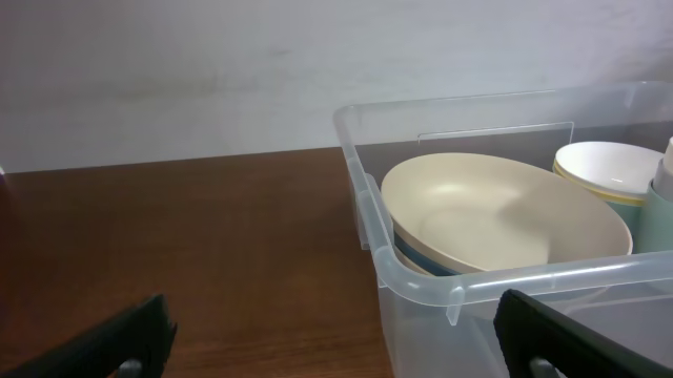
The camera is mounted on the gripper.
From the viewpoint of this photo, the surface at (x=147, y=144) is 24 in away.
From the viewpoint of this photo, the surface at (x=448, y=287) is 6 in away.
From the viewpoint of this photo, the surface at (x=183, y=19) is 20 in away.
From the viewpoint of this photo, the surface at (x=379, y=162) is 16 in away.
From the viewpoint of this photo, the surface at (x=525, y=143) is 16 in away.
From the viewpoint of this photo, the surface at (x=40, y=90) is 22 in away.
